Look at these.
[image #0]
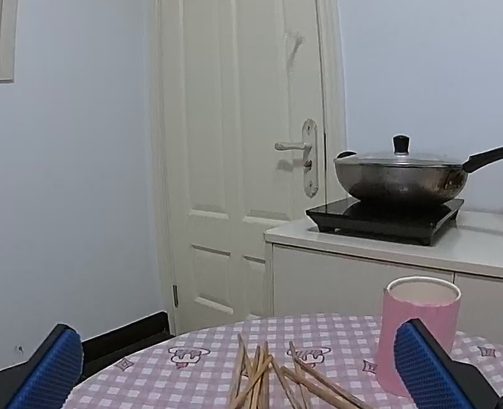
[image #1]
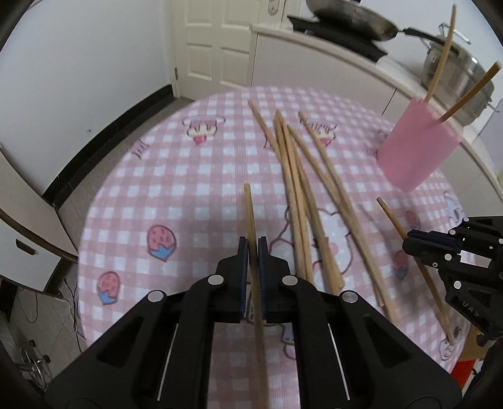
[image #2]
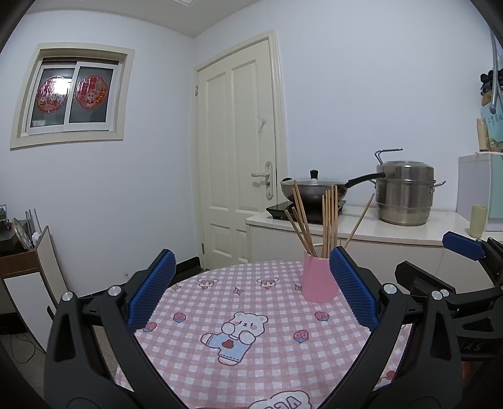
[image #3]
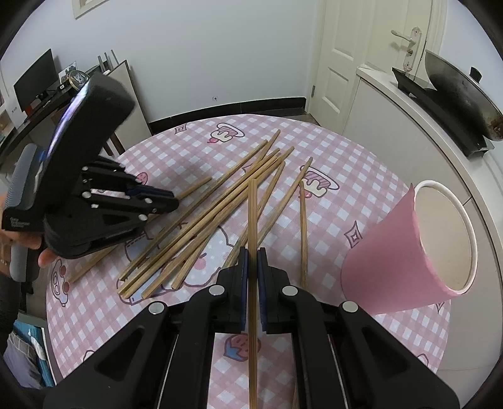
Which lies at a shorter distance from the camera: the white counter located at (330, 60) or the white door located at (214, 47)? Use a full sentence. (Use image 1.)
The white counter located at (330, 60) and the white door located at (214, 47) differ in depth, and the closer of them is the white counter.
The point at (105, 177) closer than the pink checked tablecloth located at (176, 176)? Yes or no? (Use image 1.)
no
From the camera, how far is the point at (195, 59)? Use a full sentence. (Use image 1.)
Looking through the camera, the point at (195, 59) is about 1.03 m away.
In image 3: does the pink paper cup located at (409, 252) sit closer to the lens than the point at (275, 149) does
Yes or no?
yes
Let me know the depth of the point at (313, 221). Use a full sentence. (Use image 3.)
Along the camera's viewing axis, the point at (313, 221) is 0.20 m out.
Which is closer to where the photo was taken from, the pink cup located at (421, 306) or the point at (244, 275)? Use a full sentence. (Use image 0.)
In the depth comparison of the pink cup located at (421, 306) and the point at (244, 275), the closer one is the pink cup located at (421, 306).
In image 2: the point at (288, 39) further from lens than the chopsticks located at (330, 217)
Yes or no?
yes
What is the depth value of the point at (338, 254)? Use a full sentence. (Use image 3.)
The z-distance from the camera to the point at (338, 254) is 0.18 m.
